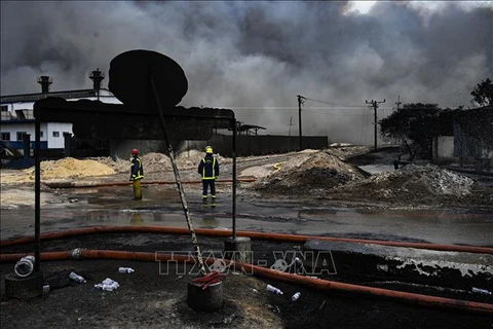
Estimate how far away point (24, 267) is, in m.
4.469
